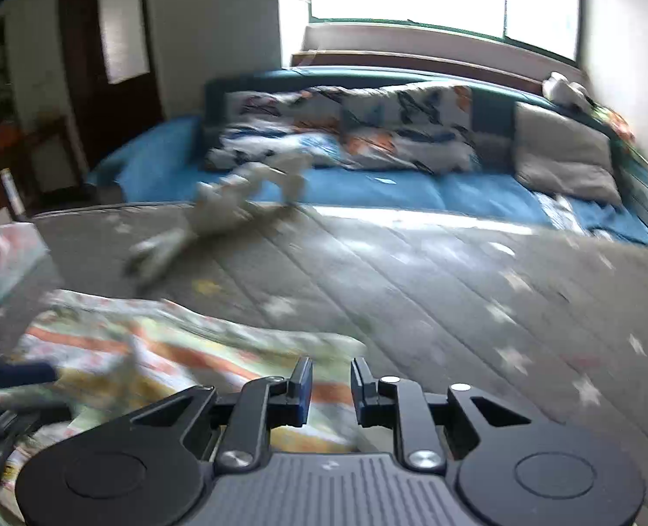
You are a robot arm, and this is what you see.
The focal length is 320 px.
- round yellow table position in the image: Not found
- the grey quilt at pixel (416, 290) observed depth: 0.258 m
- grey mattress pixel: (459, 290)
